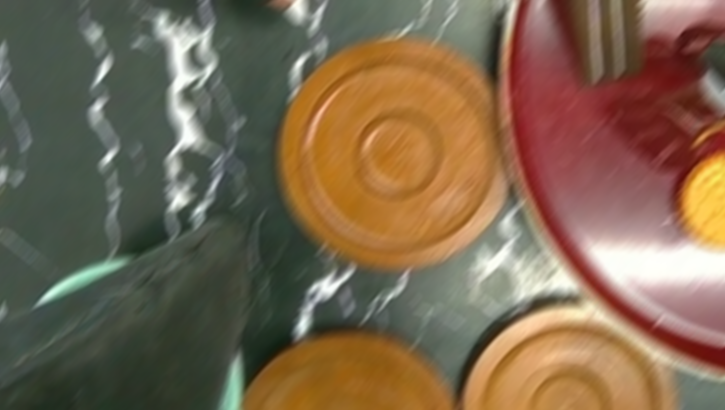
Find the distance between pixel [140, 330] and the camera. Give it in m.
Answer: 0.115
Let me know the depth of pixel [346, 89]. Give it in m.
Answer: 0.408
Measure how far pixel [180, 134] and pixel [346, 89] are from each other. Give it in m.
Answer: 0.081
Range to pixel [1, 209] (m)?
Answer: 0.435
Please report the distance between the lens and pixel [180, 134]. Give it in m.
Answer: 0.426
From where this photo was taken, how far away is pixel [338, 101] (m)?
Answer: 0.410
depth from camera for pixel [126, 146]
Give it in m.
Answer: 0.428
